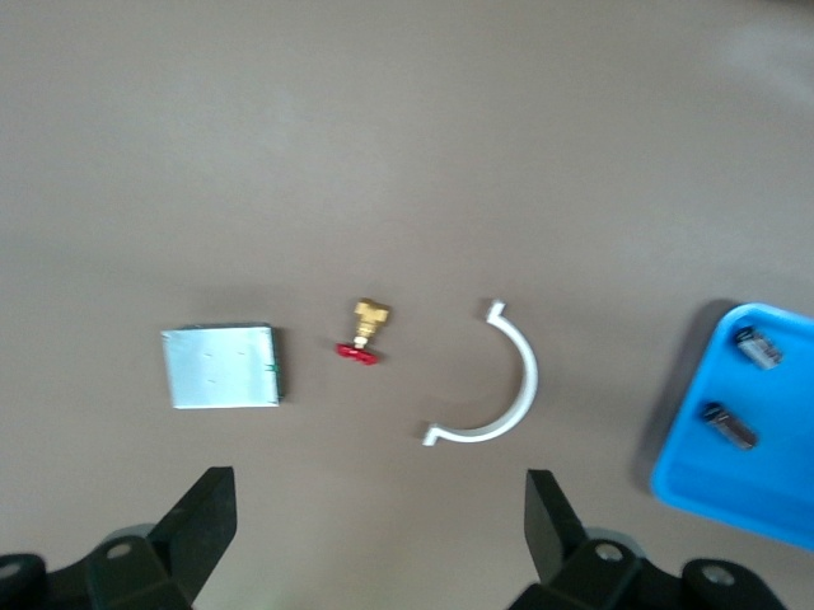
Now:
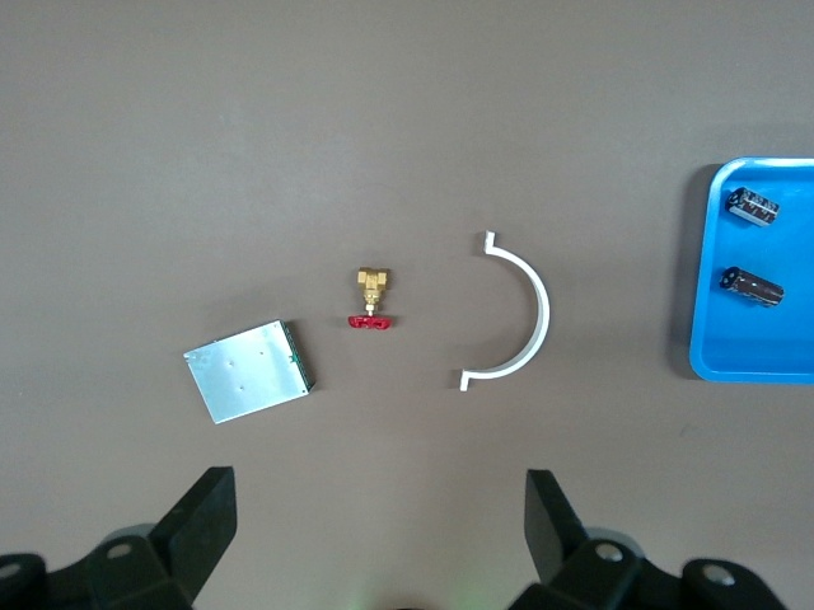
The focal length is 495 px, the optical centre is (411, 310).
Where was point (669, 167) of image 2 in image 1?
[687, 289]
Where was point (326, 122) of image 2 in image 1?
[370, 147]
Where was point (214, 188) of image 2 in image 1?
[241, 178]
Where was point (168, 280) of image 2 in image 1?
[169, 253]
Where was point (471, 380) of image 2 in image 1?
[437, 438]
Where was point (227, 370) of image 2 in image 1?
[202, 360]
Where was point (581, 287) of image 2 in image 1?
[570, 379]
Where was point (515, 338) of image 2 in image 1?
[492, 409]
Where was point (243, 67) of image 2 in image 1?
[305, 70]
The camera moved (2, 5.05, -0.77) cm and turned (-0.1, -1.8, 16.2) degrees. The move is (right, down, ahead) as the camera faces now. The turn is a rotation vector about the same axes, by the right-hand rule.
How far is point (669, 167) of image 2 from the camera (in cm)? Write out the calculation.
Same point in image 1: (687, 289)
Lens distortion: small
Without the rotation = (687, 289) rotated by (0.1, 1.8, -16.2) degrees = (690, 208)
Shift in y = 208 - 167 = 41 px
Pixels from centre = 208 - 310 = -102 px
Depth = (focal length * move down - pixels from centre * move ahead) / shift = (495 * 5.05 - (-102) * (-0.77)) / 41 = (2499.75 - 78.54) / 41 = 2421.21 / 41 = 59.1 cm
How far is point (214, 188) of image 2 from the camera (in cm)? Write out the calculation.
Same point in image 1: (241, 178)
Lens distortion: small
Without the rotation = (241, 178) rotated by (0.1, 1.8, -16.2) degrees = (228, 229)
Shift in y = 229 - 188 = 41 px
Pixels from centre = 229 - 310 = -81 px
Depth = (focal length * move down - pixels from centre * move ahead) / shift = (495 * 5.05 - (-81) * (-0.77)) / 41 = (2499.75 - 62.37) / 41 = 2437.38 / 41 = 59.4 cm
